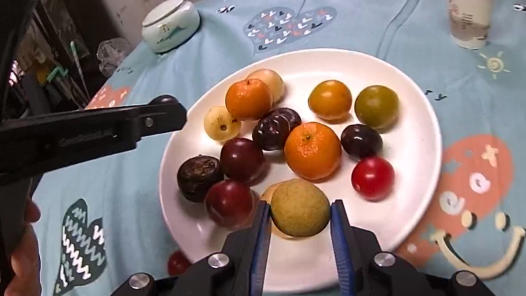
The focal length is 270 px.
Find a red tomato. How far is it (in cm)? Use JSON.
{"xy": [373, 175], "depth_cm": 18.8}
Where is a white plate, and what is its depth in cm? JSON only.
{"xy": [297, 265], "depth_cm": 18.2}
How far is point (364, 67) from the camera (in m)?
0.28
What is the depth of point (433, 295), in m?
0.06
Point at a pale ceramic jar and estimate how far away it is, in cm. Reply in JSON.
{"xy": [169, 23], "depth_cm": 47.4}
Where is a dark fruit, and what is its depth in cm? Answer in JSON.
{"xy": [199, 173], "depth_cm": 22.9}
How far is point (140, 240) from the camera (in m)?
0.23
